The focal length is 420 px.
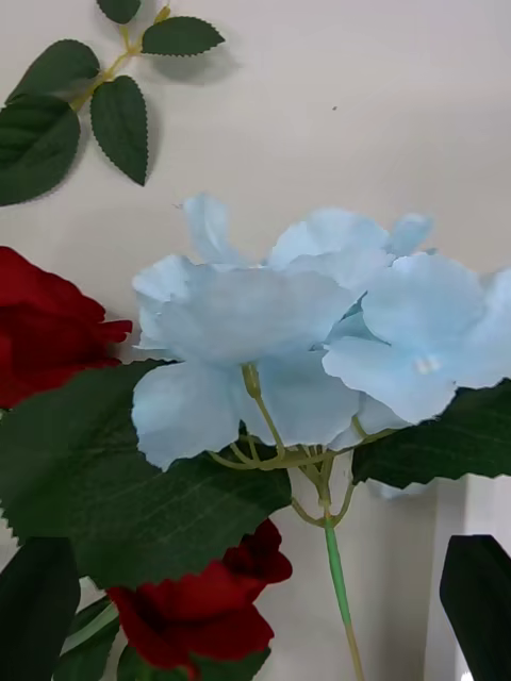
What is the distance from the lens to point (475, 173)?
0.208m

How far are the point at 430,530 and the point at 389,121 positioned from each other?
205 millimetres

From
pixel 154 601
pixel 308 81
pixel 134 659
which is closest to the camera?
pixel 154 601

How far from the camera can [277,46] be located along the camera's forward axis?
22.1cm

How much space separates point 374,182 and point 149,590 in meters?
0.208

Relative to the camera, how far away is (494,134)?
20.8cm

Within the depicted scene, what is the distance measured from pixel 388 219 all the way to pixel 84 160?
0.544 feet

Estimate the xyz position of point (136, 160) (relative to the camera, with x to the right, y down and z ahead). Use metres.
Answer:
(-0.060, -0.097, 0.222)

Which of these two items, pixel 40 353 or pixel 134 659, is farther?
pixel 134 659

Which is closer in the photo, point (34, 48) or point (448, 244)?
point (448, 244)

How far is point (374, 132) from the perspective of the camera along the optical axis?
8.41 inches

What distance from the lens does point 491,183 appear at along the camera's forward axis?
20.7 centimetres

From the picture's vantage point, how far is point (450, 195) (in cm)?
20.8

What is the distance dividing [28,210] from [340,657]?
0.926 feet

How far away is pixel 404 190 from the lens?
21.1 cm

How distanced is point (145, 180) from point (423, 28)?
0.540ft

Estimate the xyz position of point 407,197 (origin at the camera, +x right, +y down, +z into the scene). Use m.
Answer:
(0.079, -0.073, 0.210)

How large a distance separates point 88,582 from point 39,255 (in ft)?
0.573

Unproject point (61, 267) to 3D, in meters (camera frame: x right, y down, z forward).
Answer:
(-0.102, -0.040, 0.226)

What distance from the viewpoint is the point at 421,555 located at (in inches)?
7.85

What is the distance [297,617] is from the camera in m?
0.203

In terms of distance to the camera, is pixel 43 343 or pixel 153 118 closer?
pixel 43 343

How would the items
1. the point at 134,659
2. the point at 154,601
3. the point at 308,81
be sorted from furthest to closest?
the point at 308,81 > the point at 134,659 > the point at 154,601
